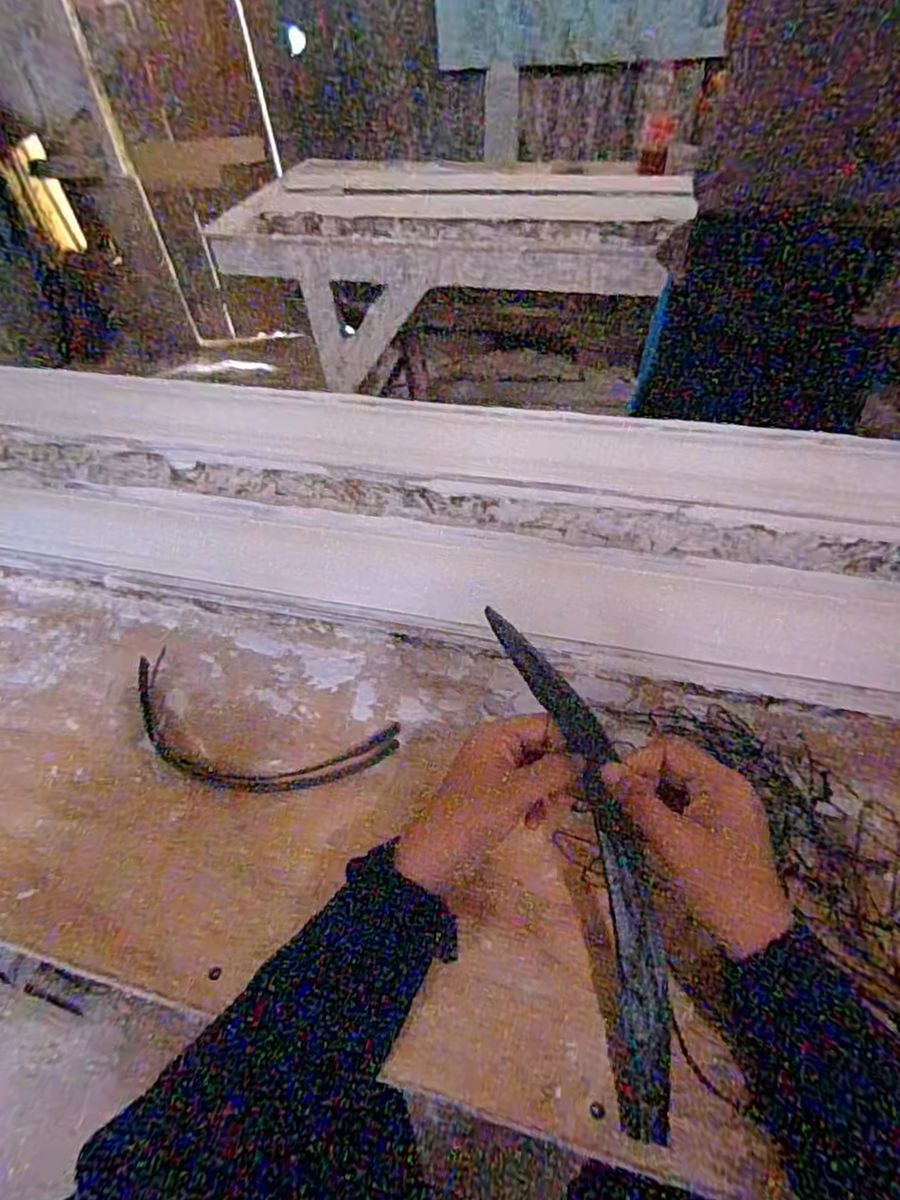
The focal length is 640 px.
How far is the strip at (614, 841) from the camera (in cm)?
37.0
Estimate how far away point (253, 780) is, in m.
0.512
